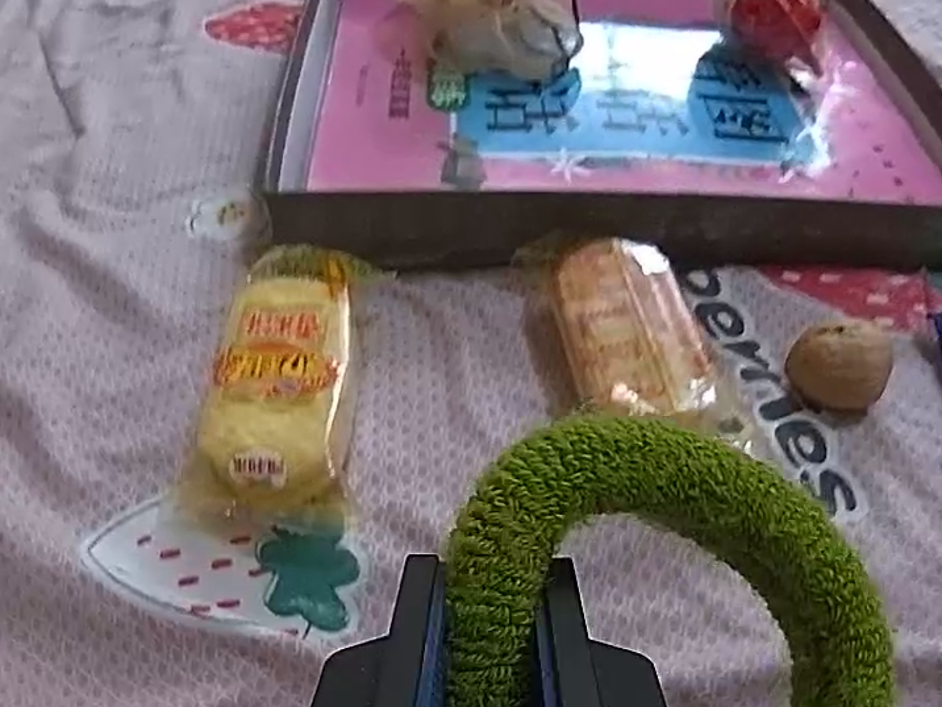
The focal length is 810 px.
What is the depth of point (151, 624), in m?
0.190
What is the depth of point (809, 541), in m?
0.120
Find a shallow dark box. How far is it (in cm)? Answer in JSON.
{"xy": [641, 208], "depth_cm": 27.6}
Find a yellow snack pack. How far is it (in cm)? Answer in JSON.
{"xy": [280, 391], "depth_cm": 21.5}
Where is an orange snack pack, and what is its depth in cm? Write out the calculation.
Position in the image: (626, 332)
Opposite edges: (572, 392), (703, 332)
Apparent size = √((703 − 572)² + (392 − 332)²) = 144 px
Real size ≈ 4.3 cm
Distance = focal length × real size ÷ apparent size = 810 × 4.3 ÷ 144 = 24.2 cm
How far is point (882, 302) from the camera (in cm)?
28.9
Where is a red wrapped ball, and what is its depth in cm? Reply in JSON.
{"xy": [771, 9], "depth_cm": 34.8}
